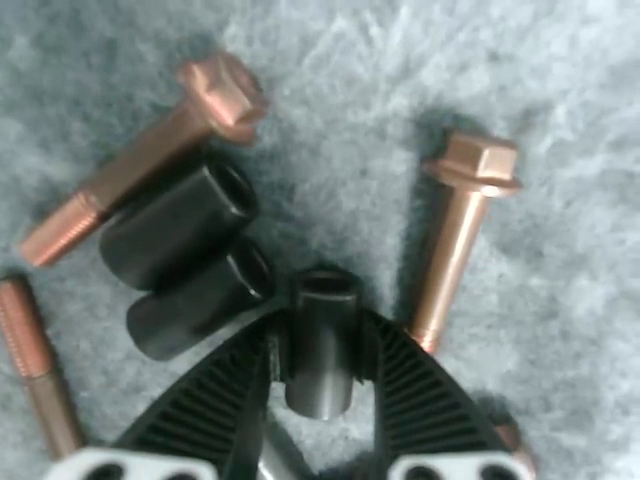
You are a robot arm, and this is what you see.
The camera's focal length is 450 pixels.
(1) the depth at the threaded copper shank at column 35, row 375? No need to be exact.
Solution: It's about 5 inches away.
(2) Along the viewing direction, how far away is pixel column 389, row 25? No need to be exact.
Solution: Pixel column 389, row 25 sits about 4 inches away.
(3) depth of pixel column 89, row 118
No need to be exact.
Solution: It's 4 inches away.
(4) Compared to pixel column 496, row 75, how much farther from the lens is pixel column 506, row 366? No need to be exact.
Solution: Pixel column 506, row 366 is farther by 1 inch.
(5) Are the camera and the copper hex-head bolt at column 460, row 234 separated by more than 2 inches?
Solution: Yes.
(6) Find the distance between pixel column 79, row 430 and the camera. No need to be exact.
Solution: I'd estimate 6 inches.
(7) Checking: how far is pixel column 264, row 169 from my camera right now? No need to be exact.
Solution: Roughly 4 inches from the viewpoint.
(8) Now find how far the copper hex-head bolt at column 460, row 234 is from pixel column 264, row 169. No need to be exact.
Solution: Close to 2 inches.
